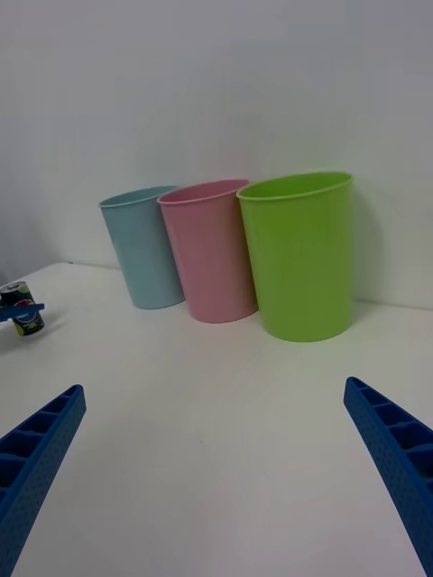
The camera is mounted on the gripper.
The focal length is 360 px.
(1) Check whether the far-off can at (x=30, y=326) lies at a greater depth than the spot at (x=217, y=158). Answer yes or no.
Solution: yes
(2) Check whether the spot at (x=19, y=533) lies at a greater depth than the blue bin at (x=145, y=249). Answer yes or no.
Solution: no
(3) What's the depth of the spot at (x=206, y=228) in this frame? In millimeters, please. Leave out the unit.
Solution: 532
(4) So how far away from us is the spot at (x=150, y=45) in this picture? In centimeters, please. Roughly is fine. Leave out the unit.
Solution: 58
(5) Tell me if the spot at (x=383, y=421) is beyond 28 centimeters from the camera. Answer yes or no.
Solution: no
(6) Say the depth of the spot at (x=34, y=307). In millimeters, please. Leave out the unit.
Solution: 708
